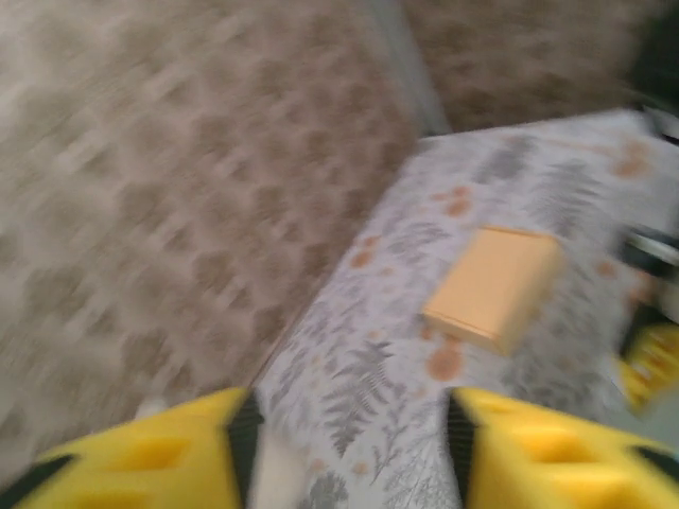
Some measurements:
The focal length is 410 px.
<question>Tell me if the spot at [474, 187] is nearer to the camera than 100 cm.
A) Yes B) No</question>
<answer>A</answer>
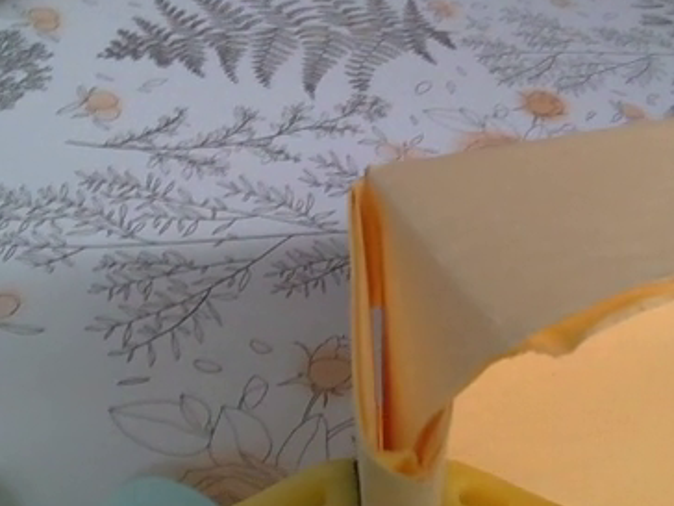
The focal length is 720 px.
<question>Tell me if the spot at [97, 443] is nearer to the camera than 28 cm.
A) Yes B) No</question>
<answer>A</answer>
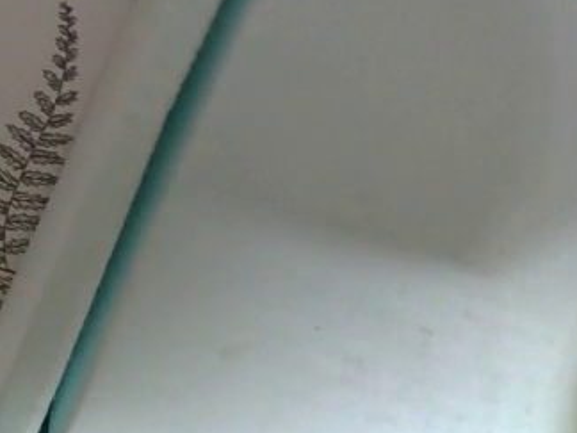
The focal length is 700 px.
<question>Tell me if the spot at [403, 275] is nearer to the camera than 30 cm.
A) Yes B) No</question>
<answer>A</answer>
